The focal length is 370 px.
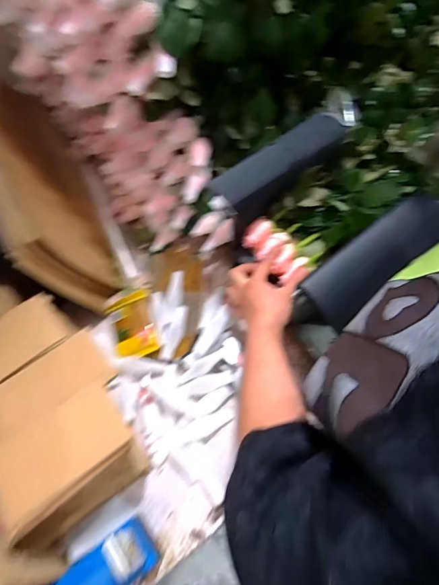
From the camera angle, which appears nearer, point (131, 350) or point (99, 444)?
point (99, 444)

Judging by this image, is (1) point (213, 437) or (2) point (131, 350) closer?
(1) point (213, 437)

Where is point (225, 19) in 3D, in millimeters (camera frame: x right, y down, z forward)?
(8, -340, 464)

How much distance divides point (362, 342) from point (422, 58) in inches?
25.63

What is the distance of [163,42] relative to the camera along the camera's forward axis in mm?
485

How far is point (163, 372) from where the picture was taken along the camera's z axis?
23.44 inches

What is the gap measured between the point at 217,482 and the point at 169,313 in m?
0.263

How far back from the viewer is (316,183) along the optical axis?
58.7 cm

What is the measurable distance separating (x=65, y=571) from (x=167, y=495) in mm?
146

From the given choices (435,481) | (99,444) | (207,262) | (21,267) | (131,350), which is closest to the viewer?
(435,481)

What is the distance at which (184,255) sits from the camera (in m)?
0.682

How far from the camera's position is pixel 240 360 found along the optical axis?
0.576 metres

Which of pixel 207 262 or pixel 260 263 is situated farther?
pixel 207 262

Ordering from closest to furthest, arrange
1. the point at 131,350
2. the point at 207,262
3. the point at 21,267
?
the point at 21,267, the point at 131,350, the point at 207,262

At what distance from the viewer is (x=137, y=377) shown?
23.44 inches

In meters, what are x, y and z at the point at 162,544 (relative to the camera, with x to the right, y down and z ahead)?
(-0.076, 0.336, 0.498)

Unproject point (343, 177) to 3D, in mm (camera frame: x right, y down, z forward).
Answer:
(193, -178, 581)

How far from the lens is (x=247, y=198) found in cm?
51.8

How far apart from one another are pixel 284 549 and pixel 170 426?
366 mm

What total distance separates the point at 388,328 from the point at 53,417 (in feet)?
1.203

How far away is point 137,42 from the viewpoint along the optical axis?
0.465m

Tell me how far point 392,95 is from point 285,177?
0.906ft

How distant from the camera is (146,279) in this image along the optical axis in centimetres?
69.0
